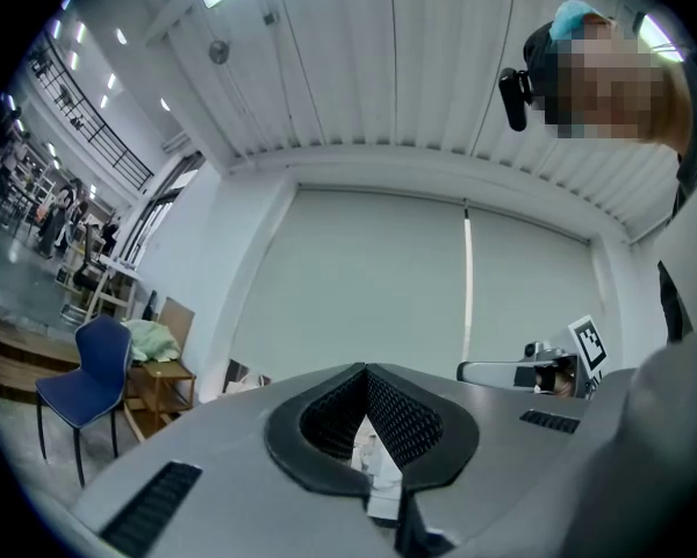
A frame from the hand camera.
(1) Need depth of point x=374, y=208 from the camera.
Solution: 1.47 m
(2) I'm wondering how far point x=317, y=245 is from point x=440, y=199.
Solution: 1.17 m
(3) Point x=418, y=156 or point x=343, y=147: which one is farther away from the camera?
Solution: Point x=343, y=147
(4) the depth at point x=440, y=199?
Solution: 1.37 m
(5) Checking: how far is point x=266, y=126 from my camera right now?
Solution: 1.39 m
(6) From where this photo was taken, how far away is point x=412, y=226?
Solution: 1.34 m
